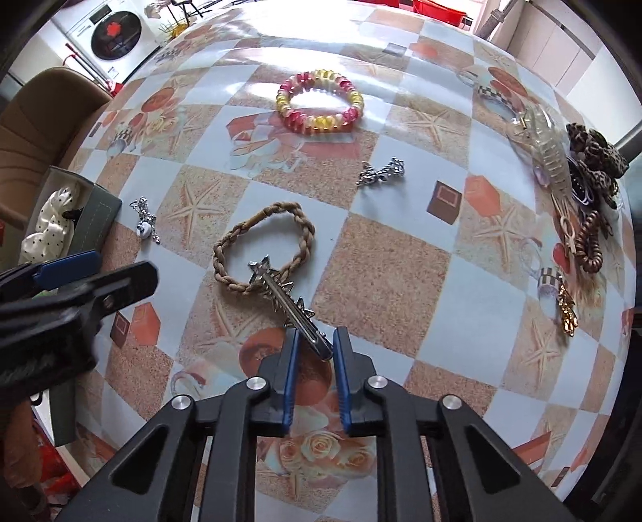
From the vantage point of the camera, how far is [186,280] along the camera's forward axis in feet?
0.466

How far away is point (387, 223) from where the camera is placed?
135mm

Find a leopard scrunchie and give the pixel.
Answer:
[594,157]

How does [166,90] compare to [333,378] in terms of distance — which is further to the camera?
[166,90]

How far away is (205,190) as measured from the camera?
0.151 meters

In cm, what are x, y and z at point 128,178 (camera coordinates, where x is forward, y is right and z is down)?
(16.6, -17.1, -8.8)

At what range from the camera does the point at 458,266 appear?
127 millimetres

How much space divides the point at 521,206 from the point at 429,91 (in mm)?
119

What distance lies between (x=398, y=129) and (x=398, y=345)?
14.2 cm

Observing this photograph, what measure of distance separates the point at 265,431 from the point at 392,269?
4.01 inches

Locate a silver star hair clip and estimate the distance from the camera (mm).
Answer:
(280,293), 126 mm

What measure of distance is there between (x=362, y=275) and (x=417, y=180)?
7.1cm

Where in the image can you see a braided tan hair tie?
[264, 244]

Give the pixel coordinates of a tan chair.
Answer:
[44,133]

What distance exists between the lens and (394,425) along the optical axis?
57 mm

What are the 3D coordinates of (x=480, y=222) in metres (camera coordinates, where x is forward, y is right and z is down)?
(0.129, 0.105, -0.033)

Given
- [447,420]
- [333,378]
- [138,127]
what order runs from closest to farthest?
1. [447,420]
2. [333,378]
3. [138,127]

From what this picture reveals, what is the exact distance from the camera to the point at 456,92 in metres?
0.146

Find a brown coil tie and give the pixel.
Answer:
(587, 241)

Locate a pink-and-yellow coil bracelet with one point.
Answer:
[319,100]

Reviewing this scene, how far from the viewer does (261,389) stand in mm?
74

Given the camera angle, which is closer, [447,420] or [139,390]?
[447,420]

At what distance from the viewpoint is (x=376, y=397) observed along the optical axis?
0.236 ft
